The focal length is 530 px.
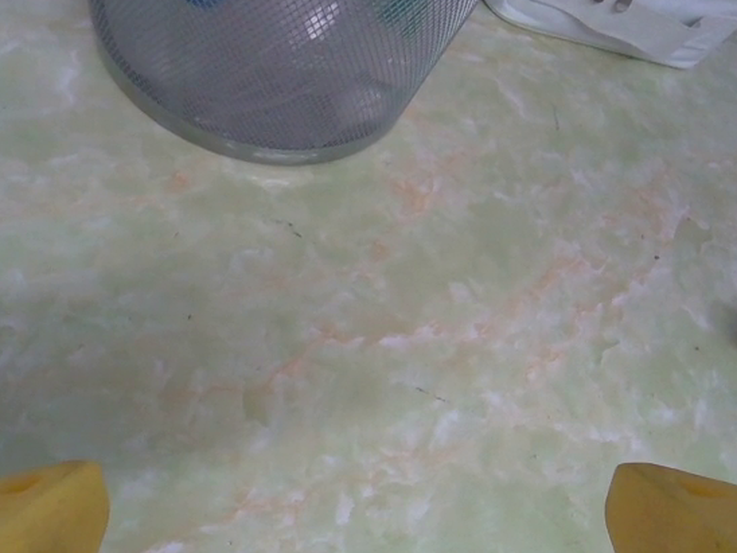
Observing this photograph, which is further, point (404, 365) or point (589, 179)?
point (589, 179)

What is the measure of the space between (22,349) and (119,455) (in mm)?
66

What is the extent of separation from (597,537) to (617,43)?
1.336 ft

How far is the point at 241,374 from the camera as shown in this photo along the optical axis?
0.26 meters

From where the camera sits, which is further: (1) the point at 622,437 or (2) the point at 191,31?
(1) the point at 622,437

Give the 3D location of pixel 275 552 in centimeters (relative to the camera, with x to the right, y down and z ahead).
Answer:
(-4.2, 12.4, 23.2)

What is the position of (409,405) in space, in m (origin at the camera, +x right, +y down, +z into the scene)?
(0.022, 0.070, 0.284)

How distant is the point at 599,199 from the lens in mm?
407

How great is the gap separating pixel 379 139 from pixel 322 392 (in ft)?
0.58

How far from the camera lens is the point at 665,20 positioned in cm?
44.8

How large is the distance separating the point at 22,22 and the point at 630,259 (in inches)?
16.73

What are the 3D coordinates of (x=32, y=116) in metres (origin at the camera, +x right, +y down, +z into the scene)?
(-0.182, -0.087, 0.280)

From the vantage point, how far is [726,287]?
414 mm

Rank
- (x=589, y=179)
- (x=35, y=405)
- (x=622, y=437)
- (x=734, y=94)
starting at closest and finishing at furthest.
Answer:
(x=35, y=405) < (x=622, y=437) < (x=589, y=179) < (x=734, y=94)

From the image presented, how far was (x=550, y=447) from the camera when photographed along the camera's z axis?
30.3cm

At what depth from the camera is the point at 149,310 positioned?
25.8 centimetres

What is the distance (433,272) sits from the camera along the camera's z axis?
1.073ft

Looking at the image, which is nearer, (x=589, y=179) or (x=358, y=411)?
(x=358, y=411)

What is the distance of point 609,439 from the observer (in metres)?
0.32

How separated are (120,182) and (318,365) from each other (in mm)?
145

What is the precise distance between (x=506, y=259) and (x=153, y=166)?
224 mm

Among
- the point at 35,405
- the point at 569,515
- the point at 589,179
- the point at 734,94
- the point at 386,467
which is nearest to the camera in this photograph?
the point at 35,405

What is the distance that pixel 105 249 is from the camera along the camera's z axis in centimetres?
26.4
